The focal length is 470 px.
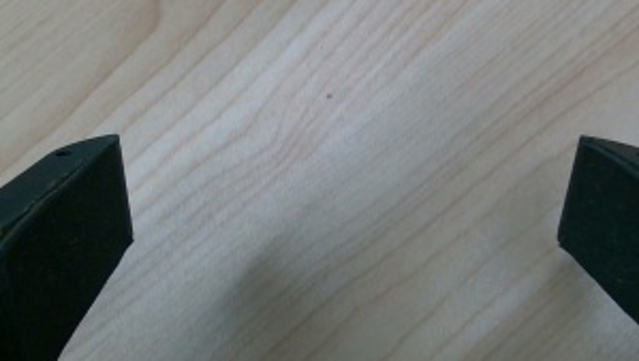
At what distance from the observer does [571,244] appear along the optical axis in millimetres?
99

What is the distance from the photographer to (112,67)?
14.9 centimetres

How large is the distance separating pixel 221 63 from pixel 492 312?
10.1 centimetres

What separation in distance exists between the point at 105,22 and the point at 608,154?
154 millimetres

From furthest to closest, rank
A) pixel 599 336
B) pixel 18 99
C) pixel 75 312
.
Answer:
pixel 18 99
pixel 599 336
pixel 75 312

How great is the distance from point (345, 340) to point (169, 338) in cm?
4.4

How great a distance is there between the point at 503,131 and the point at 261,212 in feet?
0.212

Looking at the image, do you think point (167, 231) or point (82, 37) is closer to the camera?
point (167, 231)

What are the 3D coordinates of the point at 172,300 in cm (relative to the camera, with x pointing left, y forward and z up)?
(3.8, 12.0, -3.1)

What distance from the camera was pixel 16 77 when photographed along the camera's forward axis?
0.156 meters

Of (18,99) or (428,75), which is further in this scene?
(18,99)

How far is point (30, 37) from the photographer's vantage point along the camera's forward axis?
16.2cm

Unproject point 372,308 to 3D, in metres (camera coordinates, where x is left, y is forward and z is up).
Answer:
(-0.012, 0.109, -0.029)

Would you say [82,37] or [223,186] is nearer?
[223,186]

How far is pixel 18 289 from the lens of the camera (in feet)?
0.203

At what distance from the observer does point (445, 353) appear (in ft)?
0.340

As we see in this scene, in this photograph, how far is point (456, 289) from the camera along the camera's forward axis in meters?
0.107

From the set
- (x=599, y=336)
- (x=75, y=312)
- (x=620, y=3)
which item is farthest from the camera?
(x=620, y=3)

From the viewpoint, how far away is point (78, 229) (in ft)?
0.246

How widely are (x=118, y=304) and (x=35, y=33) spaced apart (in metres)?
0.107

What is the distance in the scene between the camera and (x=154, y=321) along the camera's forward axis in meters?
0.119

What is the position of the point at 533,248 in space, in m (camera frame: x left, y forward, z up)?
(-0.048, 0.107, -0.015)

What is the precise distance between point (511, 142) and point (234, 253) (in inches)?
2.95
